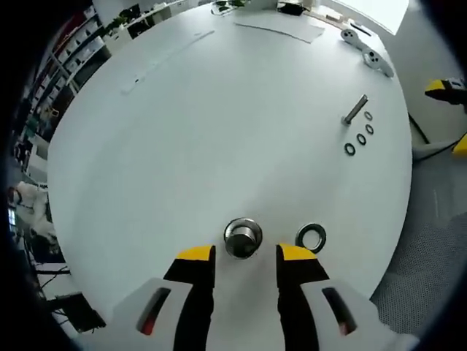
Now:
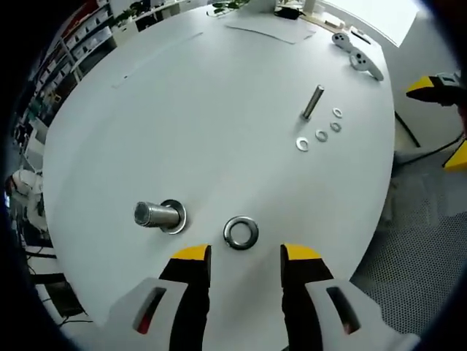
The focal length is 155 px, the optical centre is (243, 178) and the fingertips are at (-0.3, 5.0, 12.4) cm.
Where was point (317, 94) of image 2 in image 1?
[361, 103]
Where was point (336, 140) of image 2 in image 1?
[371, 141]
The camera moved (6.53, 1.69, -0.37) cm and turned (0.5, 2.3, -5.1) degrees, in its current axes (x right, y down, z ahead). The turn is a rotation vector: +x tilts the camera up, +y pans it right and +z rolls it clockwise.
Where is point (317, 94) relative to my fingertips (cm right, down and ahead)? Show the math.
In image 1: (361, 103)
Lens distortion: too large to triangulate
Estimated depth ≈ 14.7 cm
Right of the camera ≈ 8.6 cm
Down from the camera ≈ -9.7 cm
Offset = (right, down, depth) − fingertips = (8.6, -9.7, 14.7) − (-0.3, 5.0, 12.4) = (8.9, -14.7, 2.3) cm
Is that point where the fingertips would close? no
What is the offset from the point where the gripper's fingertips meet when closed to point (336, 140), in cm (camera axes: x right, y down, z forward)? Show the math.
In image 1: (371, 141)
Lens distortion: too large to triangulate
Estimated depth ≈ 18.7 cm
Right of the camera ≈ 13.1 cm
Down from the camera ≈ -5.4 cm
Offset = (right, down, depth) − fingertips = (13.1, -5.4, 18.7) − (-0.3, 5.0, 12.4) = (13.4, -10.4, 6.3) cm
Is that point where the fingertips would close? no
